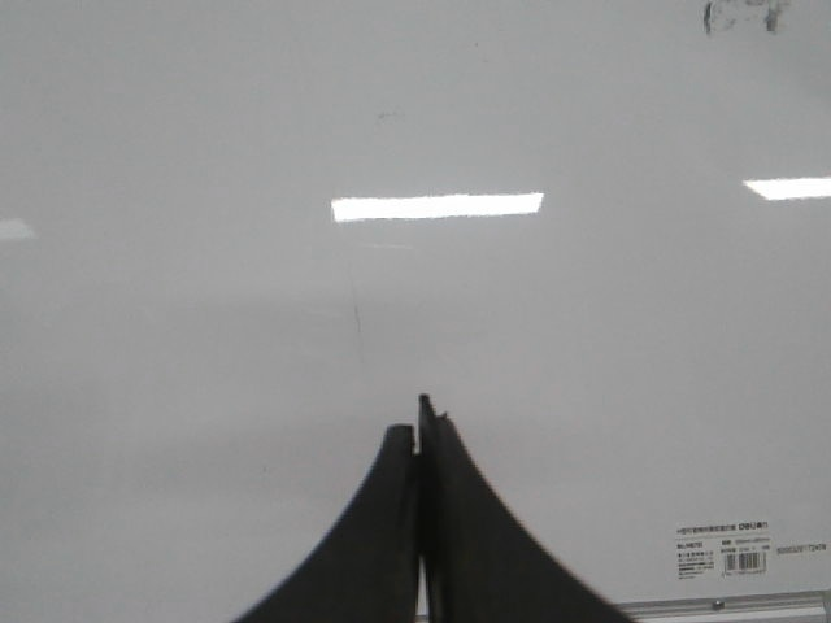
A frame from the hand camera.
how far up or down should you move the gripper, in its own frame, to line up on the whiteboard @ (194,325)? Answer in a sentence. For the arm to point straight at the whiteboard @ (194,325), its up/down shift in gripper coordinates is 5.0 centimetres down.
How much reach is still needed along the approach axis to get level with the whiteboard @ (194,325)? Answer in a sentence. Projected onto the approach axis, the distance from the fingertips to the whiteboard @ (194,325) comes to 18.5 centimetres.
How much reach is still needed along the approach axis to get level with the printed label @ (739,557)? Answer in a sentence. Projected onto the approach axis, the distance from the fingertips to the printed label @ (739,557) comes to 16.2 centimetres.
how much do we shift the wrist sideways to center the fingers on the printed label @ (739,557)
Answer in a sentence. To line the gripper up with the printed label @ (739,557), it needs to move 16.1 centimetres right.
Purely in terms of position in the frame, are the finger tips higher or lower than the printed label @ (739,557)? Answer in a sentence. In the frame, the finger tips appear higher than the printed label @ (739,557).
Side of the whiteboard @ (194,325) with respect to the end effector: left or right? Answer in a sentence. With the gripper as reference, the whiteboard @ (194,325) sits to the left.
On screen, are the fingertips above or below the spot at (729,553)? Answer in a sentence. The fingertips appear above the spot at (729,553) in the photo.
